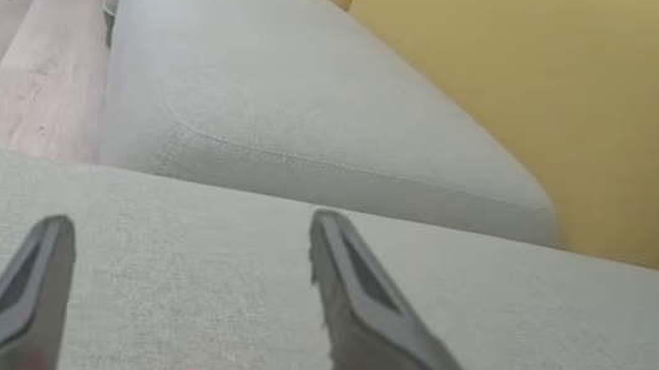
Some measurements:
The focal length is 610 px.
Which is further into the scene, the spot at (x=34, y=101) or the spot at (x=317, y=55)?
The spot at (x=34, y=101).
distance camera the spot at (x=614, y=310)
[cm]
Approximately 53 centimetres.
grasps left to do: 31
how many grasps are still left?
there are 31 grasps left to do.
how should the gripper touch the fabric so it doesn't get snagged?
gently, without dragging the tips
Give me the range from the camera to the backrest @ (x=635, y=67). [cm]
Approximately 88 centimetres.
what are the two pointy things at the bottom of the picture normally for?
grasping and holding objects
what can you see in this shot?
gripper fingers, upholstered surfaces, wooden floor
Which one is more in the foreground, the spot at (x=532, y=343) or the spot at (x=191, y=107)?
The spot at (x=532, y=343).
